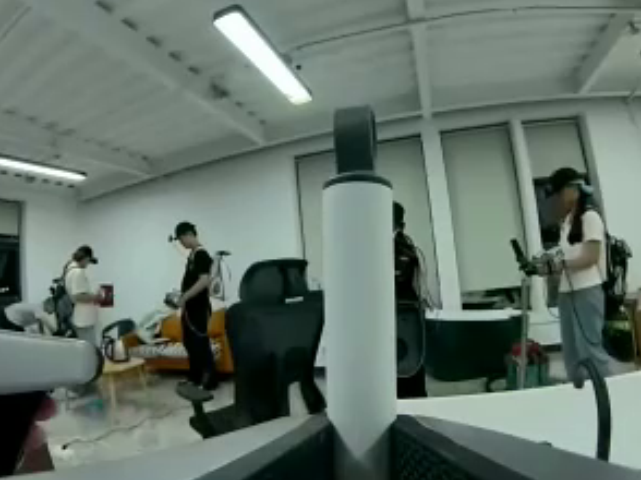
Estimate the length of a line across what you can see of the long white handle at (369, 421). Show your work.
Actual size ≈ 1.9 cm
Endpoints: (329, 422), (393, 421)
Size in pixels = √((393 − 329)² + (422 − 421)²) = 64 px
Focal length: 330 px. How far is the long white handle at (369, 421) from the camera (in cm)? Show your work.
Distance from the camera = focal length × actual size / size in pixels = 330 × 1.9 / 64 = 9.8 cm
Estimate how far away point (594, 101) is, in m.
3.09
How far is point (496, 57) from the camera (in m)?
2.67
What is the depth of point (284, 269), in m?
1.25
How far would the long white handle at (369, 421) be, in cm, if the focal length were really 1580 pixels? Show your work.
Distance from the camera = focal length × actual size / size in pixels = 1580 × 1.9 / 64 = 46.9 cm
